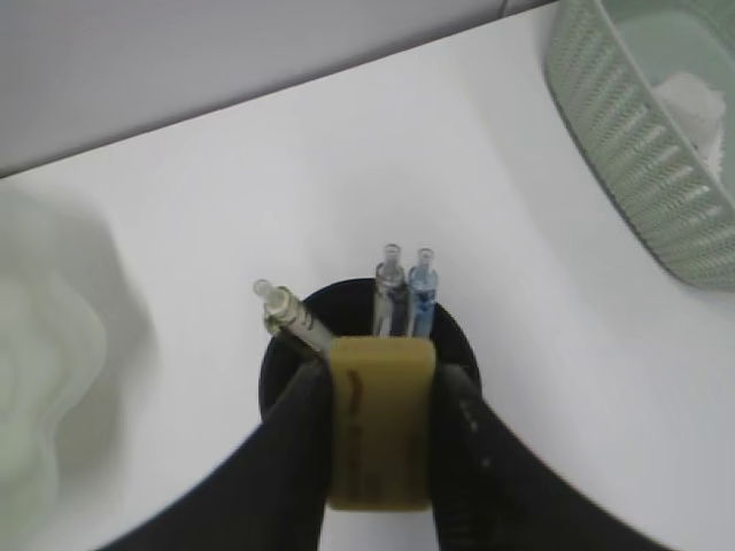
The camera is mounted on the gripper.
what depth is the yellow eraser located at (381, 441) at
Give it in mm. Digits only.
109

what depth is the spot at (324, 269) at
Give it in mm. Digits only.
325

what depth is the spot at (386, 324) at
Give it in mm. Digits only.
218

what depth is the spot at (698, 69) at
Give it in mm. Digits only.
375

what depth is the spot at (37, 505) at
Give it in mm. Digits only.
286

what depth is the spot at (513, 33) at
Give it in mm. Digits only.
373

